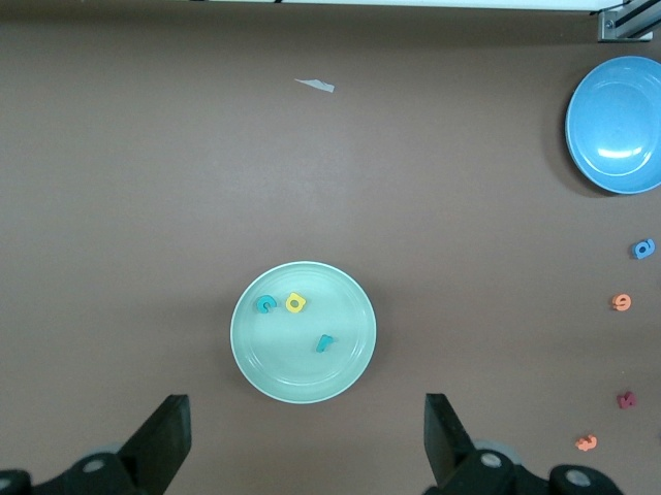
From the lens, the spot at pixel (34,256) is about 0.527 metres away.
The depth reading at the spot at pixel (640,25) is 0.554 metres.
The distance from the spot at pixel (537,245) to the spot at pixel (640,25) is 0.332 metres.
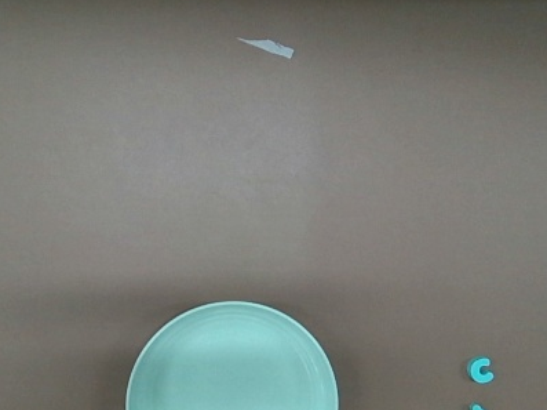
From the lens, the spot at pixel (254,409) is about 0.510 metres away.
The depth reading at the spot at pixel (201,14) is 0.515 metres.
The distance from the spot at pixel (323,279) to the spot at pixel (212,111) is 0.195 metres.
